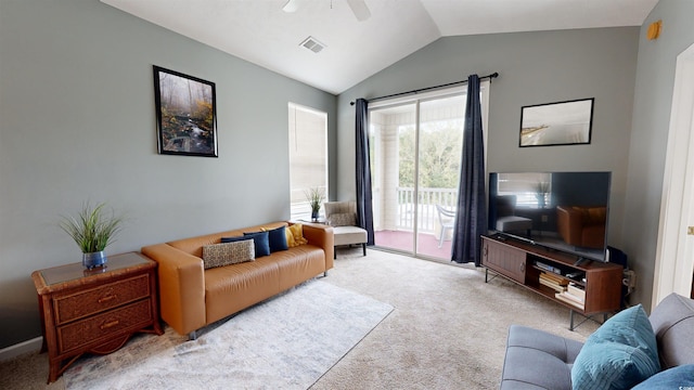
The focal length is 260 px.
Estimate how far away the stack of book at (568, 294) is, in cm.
219.9
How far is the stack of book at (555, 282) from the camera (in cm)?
239.3
